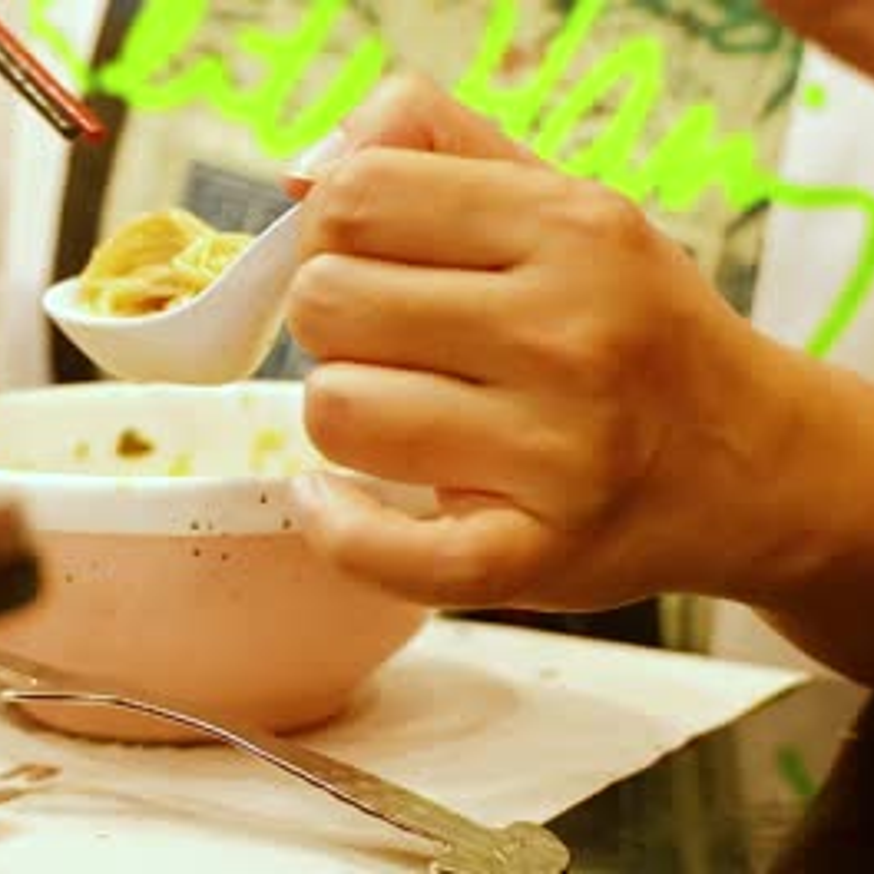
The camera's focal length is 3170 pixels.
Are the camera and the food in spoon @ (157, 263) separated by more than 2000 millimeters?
nope
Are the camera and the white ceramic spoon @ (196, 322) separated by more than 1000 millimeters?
nope
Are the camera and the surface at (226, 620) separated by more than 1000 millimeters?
nope
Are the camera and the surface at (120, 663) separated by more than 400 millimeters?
yep
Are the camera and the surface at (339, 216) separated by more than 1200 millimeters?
nope
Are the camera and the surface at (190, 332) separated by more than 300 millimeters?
yep
